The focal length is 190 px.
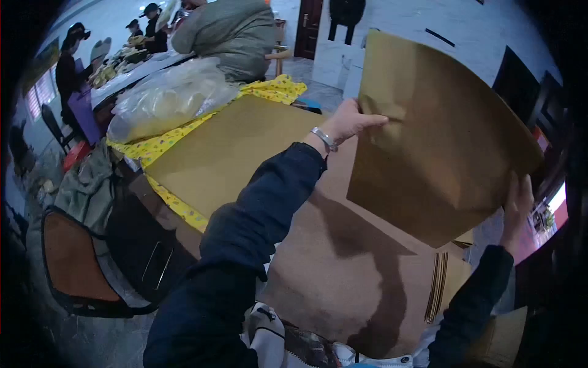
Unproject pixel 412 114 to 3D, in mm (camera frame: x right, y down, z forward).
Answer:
(205, -122, 262)

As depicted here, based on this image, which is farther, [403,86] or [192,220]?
[192,220]

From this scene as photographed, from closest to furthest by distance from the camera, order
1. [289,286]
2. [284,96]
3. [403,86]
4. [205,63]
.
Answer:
[403,86]
[289,286]
[205,63]
[284,96]

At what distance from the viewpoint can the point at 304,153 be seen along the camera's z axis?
11.56 inches

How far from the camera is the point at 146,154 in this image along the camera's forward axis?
572mm

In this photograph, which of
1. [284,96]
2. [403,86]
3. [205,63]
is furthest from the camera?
[284,96]

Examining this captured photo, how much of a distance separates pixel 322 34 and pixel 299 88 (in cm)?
200.3

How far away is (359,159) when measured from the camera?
1.355 feet

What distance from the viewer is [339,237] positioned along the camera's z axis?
54.7 centimetres

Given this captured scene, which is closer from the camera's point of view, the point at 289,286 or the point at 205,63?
the point at 289,286

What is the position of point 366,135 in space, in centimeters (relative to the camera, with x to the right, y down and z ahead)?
(13.9, -9.4, 33.5)

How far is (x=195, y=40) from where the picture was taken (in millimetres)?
745

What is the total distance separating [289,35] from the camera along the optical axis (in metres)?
3.40

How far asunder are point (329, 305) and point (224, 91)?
1034 mm

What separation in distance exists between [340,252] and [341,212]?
137mm

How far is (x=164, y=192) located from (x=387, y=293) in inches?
29.32

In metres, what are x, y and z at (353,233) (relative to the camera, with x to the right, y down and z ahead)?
(0.190, 0.155, 0.562)

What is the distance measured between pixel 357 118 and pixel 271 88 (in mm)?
863

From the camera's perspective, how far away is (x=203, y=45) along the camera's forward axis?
2.572 feet

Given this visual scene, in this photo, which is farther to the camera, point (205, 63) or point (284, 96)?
point (284, 96)

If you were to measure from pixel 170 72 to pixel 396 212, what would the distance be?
39.26 inches

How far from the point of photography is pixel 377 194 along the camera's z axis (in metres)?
0.45

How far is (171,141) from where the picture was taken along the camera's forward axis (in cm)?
66.7
